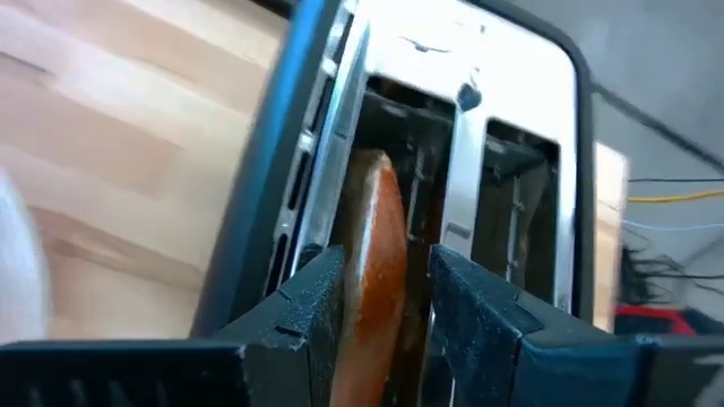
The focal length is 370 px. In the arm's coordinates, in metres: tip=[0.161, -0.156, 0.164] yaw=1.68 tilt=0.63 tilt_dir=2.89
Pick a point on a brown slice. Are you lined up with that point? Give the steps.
Brown slice: pixel (377, 262)
Spot straight below the gripper: (394, 266)
Offset right in the picture: about -0.006 m
Offset up in the picture: about 0.001 m
Picture right, in the arm's axes = (cos(yaw), sin(yaw)) = (cos(1.68), sin(1.68)) = (-0.109, 0.994)
Picture up, in the arm's axes = (-sin(yaw), cos(yaw)) = (-0.994, -0.109)
Move = offset right * picture right + offset up * picture up = -0.006 * (-0.109, 0.994) + 0.001 * (-0.994, -0.109) = (0.000, -0.006) m
Target = tip + move = (0.161, -0.156) + (0.000, -0.006) = (0.161, -0.162) m
Length of the move = sqrt(0.000^2 + (-0.006)^2) = 0.006 m
Lined up (within 0.02 m)? 0.006 < 0.02, so yes
